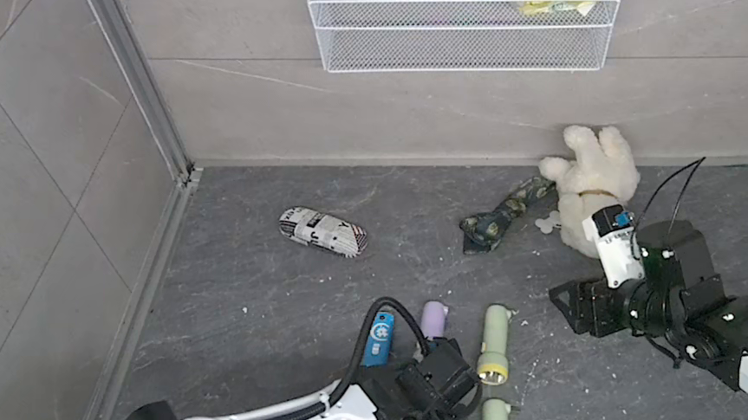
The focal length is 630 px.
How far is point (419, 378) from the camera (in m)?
0.675
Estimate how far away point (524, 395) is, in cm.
93.2
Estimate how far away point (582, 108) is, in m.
1.170
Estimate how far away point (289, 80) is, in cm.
111.5
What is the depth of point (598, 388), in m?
0.941
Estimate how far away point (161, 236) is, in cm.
119.1
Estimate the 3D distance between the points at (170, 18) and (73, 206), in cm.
33.6
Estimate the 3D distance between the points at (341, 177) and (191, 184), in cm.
29.5
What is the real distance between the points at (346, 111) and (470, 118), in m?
0.231
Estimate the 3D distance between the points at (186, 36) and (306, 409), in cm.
75.6
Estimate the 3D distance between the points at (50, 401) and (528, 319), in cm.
71.0
